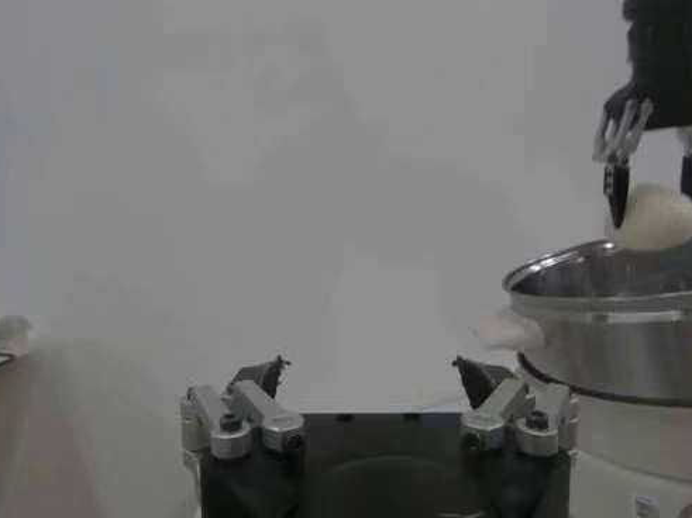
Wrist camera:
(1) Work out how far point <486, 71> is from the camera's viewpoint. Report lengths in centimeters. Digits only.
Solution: 66.9
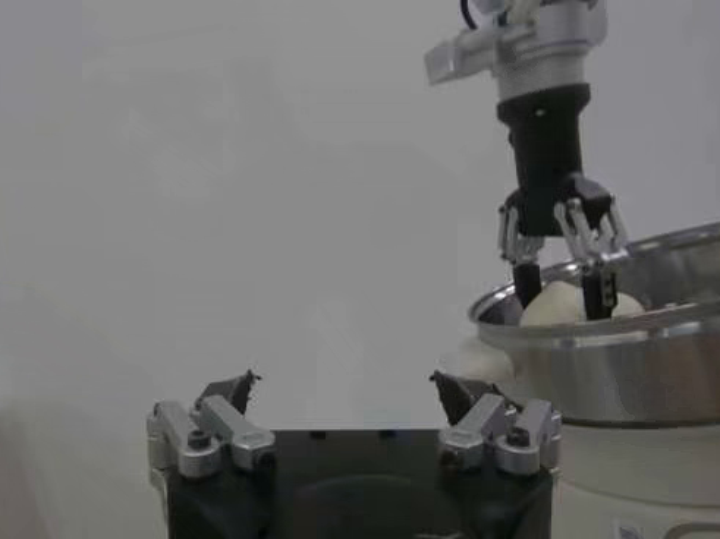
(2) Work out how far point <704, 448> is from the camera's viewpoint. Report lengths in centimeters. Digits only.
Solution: 31.4
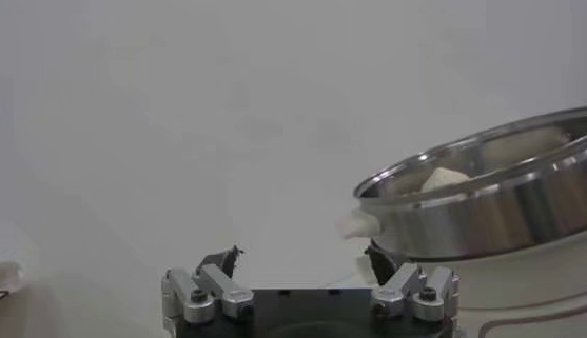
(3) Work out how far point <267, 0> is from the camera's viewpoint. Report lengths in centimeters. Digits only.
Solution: 69.3
